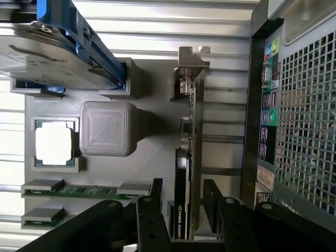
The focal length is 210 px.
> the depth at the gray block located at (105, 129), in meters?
Approximately 0.11 m
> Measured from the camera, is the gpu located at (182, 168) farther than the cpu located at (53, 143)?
No
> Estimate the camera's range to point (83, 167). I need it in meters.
Approximately 0.25 m
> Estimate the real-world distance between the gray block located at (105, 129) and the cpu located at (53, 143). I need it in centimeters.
Approximately 17 cm
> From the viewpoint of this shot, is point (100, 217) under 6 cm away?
No
